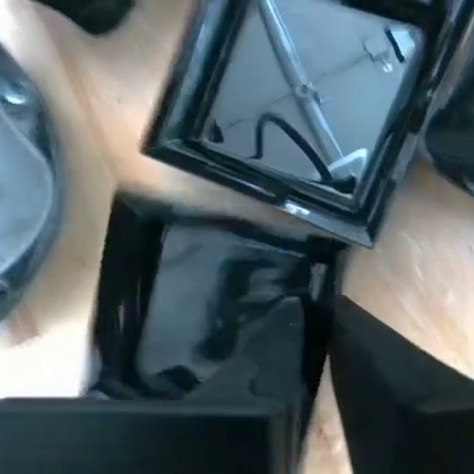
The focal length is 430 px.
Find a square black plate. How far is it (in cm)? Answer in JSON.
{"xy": [307, 77], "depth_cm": 10.7}
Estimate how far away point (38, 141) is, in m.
0.12
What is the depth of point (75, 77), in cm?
12.7
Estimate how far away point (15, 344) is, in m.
0.14
